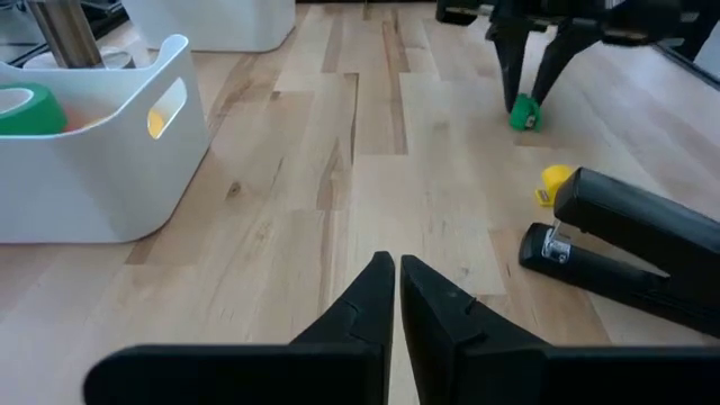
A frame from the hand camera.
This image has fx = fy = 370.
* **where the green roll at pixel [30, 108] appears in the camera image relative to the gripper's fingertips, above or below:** above
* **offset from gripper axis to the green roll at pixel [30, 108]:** left: 24 centimeters; up: 3 centimeters
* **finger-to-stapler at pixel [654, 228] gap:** 14 centimeters
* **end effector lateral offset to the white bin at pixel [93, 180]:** left: 15 centimeters
